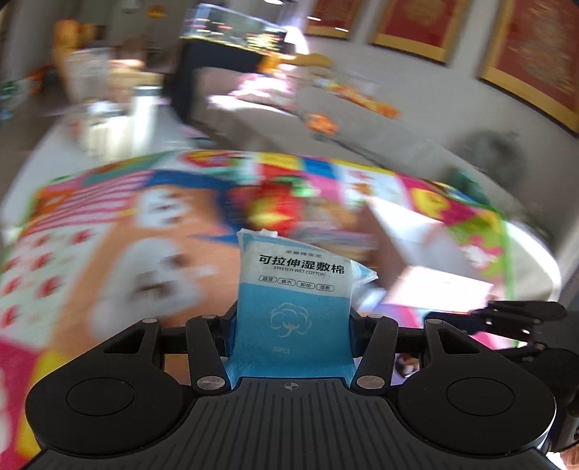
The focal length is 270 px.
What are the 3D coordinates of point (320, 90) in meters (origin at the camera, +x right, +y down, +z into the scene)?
(0.202, -1.068, 1.727)

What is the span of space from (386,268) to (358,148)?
1308mm

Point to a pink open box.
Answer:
[427,260]

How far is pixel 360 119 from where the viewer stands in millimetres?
1496

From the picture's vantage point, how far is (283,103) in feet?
6.042

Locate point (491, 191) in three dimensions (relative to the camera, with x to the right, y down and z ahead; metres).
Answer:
(0.887, -0.216, 0.956)

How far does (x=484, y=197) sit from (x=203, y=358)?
1.171 metres

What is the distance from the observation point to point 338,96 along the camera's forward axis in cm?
164.9

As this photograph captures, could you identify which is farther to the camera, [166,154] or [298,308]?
[166,154]

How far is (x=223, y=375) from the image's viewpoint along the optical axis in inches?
2.48

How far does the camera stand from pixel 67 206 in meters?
0.339

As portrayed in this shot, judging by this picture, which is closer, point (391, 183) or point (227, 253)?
point (227, 253)

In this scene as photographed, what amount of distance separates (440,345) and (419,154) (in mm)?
1381

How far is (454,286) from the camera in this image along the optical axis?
33.1 centimetres

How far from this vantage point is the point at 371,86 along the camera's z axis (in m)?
1.605

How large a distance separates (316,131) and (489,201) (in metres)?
1.067

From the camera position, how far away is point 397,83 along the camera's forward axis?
4.786 ft
